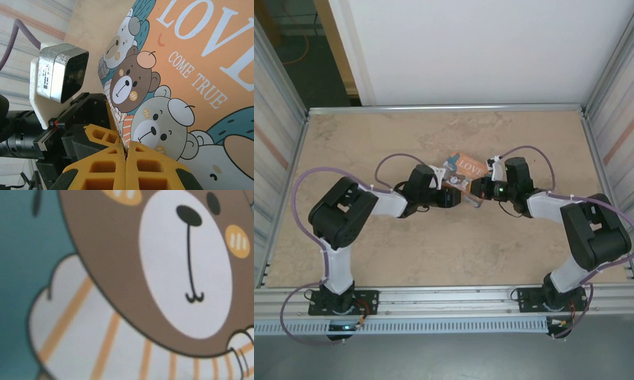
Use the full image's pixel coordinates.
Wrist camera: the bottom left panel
**What is the distance between the camera and the point at (228,264)? (Unit: centimeters) Roughly is fine. Digits only.**
6

**Tell me the distance from the camera to the box at (128,253). (Unit: centimeters) Roughly is fine. Digits only.**
5

**distance from the point at (243,291) to the point at (103,334)? (Unit: centimeters) Roughly is fine. Digits only.**
4

**Camera distance of the point at (103,334)? (Unit: centimeters) Roughly is fine. Digits only.**
4

